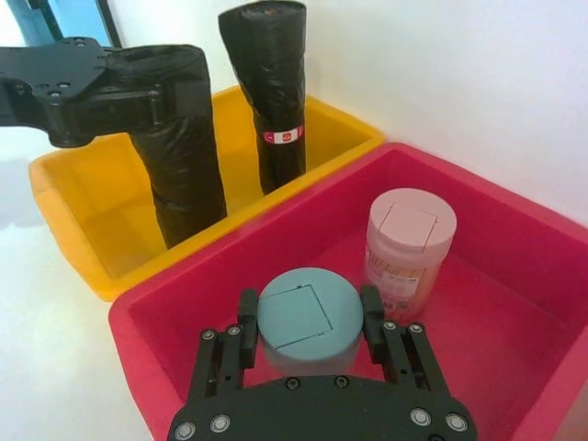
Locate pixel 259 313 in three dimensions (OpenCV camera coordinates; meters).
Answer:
(-0.015, 0.039, 0.154)

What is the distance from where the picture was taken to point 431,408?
0.307 feet

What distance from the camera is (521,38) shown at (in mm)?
202

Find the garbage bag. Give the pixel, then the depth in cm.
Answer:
(184, 175), 23.2 cm

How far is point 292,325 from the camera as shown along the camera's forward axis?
149 millimetres

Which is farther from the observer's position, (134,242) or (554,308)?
(134,242)

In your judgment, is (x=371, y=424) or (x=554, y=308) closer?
(x=371, y=424)

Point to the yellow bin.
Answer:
(87, 230)

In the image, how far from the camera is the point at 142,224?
32.9 cm

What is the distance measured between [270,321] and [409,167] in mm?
181

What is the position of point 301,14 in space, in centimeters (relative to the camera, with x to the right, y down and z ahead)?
(0.4, -13.7, 23.8)

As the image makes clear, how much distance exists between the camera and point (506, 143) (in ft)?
0.773

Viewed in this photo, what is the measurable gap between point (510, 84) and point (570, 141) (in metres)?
0.047

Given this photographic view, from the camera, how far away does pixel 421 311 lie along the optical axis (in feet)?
0.812

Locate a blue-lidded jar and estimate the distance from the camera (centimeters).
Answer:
(308, 335), 14.6 centimeters

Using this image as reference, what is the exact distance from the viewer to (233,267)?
226 millimetres

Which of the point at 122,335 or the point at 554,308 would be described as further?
the point at 554,308

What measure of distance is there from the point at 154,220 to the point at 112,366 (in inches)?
5.33

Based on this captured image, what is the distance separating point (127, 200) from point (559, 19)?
35.3cm

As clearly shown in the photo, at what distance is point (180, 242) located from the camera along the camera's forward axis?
27.6cm
